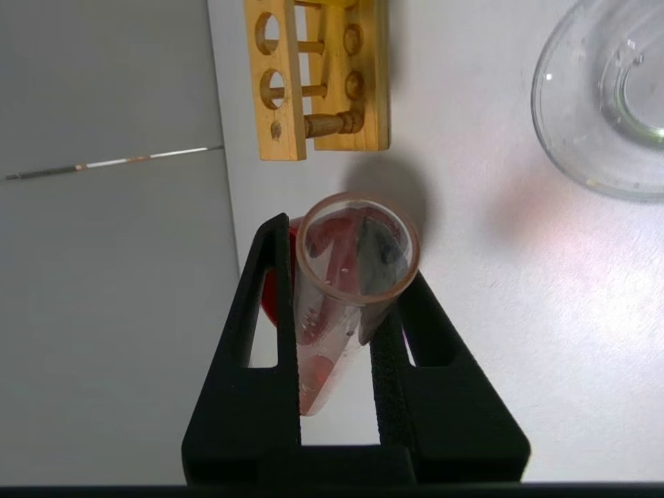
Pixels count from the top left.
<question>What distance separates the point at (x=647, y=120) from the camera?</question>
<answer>21.1 centimetres</answer>
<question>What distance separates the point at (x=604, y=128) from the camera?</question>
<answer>22.3 centimetres</answer>
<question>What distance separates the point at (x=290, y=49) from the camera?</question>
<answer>24.1 centimetres</answer>
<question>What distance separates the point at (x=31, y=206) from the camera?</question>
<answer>35.5 centimetres</answer>
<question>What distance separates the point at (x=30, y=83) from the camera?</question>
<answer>33.7 centimetres</answer>
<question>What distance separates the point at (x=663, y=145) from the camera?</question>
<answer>21.0 centimetres</answer>
